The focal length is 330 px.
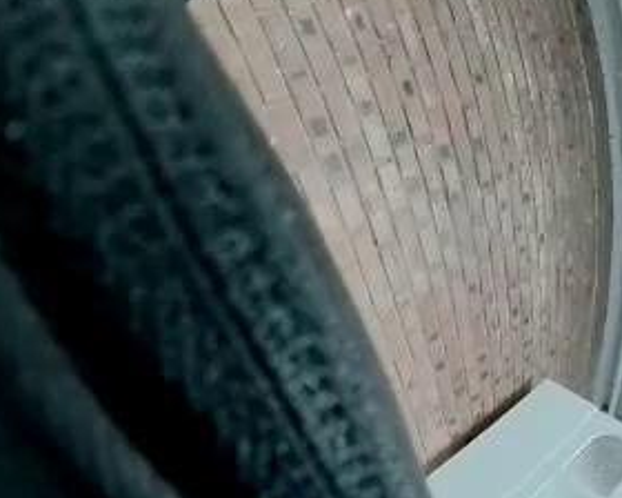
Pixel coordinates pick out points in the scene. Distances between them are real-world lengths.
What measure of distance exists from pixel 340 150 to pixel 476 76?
1.481ft

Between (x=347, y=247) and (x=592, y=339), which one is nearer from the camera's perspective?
(x=347, y=247)

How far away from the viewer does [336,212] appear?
76.0cm

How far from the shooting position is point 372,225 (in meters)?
0.795

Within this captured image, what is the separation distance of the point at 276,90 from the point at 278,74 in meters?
0.032

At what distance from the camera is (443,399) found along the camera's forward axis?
3.224ft

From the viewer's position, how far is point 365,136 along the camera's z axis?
762 millimetres

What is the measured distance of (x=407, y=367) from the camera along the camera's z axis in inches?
35.43

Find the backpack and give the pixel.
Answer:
(74, 250)

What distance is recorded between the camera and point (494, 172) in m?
0.912

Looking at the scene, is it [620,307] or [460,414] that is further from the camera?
[620,307]

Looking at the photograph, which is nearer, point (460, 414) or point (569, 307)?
point (460, 414)

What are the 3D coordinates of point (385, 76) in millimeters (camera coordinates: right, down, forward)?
(155, -391, 759)

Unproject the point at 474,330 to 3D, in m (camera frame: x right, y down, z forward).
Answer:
(0.524, 0.235, 0.982)

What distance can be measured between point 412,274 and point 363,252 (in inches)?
6.36

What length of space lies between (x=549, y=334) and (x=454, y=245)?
0.729 metres

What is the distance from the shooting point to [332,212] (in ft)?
2.482

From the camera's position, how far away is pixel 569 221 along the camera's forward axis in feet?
3.584
